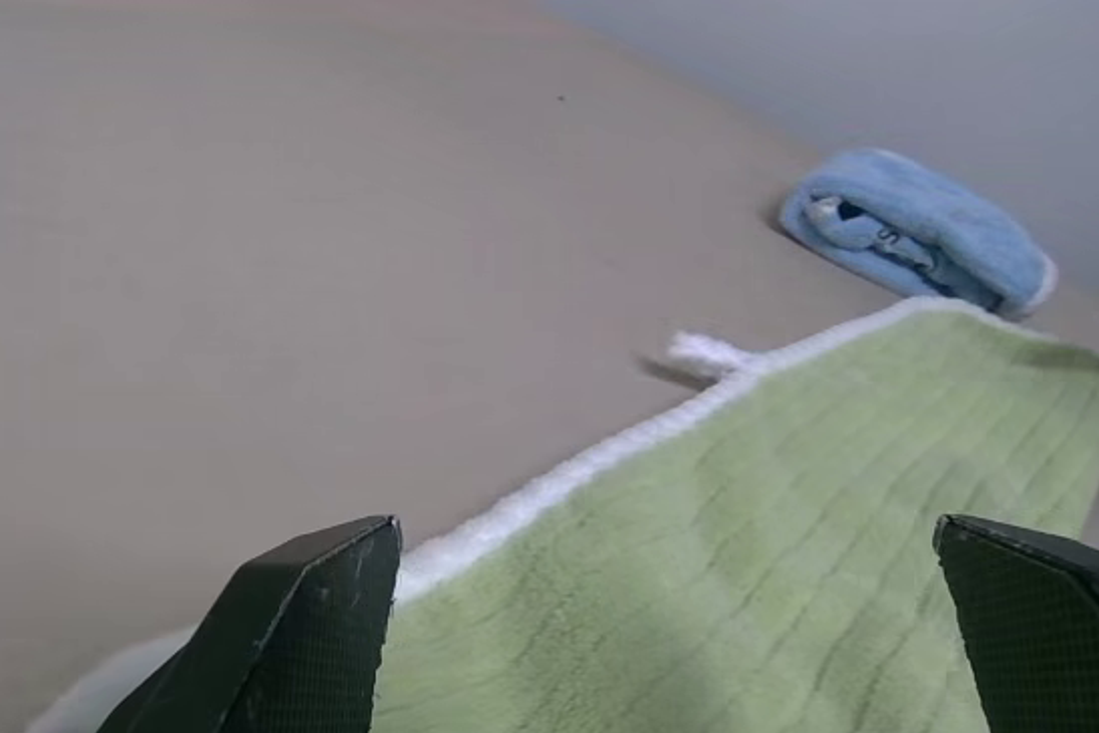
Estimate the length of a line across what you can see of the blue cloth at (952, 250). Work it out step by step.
Physical size ≈ 15.9 cm
Edge pixels: (807, 178), (1044, 297)
Size in the image = √((1044 - 807)² + (297 - 178)²) = 265 px
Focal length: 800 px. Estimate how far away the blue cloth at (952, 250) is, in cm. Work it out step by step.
Distance = focal length · physical size / size in the image = 800 · 15.9 / 265 = 48.0 cm
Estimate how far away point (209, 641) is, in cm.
6.5
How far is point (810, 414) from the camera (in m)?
0.28
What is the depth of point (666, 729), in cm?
15.8
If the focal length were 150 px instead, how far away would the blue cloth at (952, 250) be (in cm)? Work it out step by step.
Distance = focal length · physical size / size in the image = 150 · 15.9 / 265 = 9.0 cm
